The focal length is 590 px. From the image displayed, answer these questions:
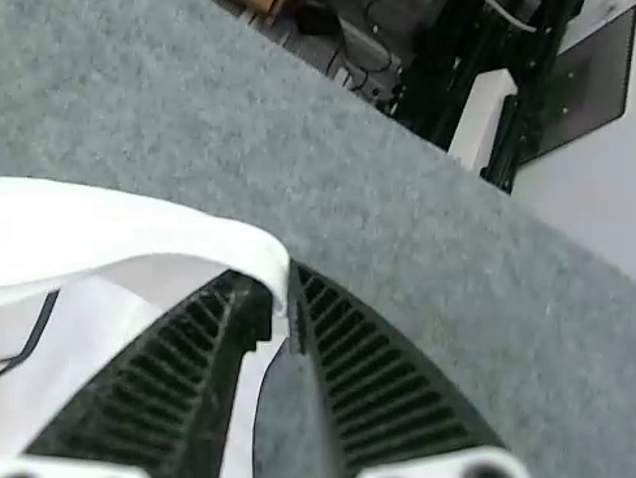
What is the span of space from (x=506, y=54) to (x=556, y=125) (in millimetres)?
242

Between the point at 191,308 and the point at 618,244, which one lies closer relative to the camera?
the point at 191,308

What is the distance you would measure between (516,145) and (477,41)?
0.345 meters

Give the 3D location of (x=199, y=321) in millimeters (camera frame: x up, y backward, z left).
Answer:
(-16, -112, 23)

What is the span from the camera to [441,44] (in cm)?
136.2

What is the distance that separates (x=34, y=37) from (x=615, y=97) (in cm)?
105.3

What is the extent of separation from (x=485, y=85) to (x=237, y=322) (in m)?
1.201

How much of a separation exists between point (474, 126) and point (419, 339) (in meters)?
0.879

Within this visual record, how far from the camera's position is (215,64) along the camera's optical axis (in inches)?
13.56

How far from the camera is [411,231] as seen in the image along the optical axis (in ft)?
1.198

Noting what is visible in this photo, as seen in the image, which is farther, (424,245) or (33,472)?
(424,245)

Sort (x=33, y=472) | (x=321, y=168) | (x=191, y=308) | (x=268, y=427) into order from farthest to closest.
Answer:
(x=321, y=168)
(x=268, y=427)
(x=191, y=308)
(x=33, y=472)

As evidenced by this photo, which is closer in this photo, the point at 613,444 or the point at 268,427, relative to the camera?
the point at 268,427

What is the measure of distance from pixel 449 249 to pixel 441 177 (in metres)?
0.048

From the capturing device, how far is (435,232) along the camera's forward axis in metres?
0.371

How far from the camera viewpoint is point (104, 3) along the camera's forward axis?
32.7 centimetres

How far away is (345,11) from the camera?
1.392 m

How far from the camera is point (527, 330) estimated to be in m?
0.379

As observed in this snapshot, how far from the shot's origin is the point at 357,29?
4.545 feet

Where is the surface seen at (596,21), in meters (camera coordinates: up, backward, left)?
(0.468, -1.284, -0.598)

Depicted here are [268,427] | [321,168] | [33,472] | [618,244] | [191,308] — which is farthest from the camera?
[618,244]

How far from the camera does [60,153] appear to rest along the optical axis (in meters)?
0.295

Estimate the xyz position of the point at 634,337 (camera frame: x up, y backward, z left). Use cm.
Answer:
(-6.6, -41.2, -21.2)
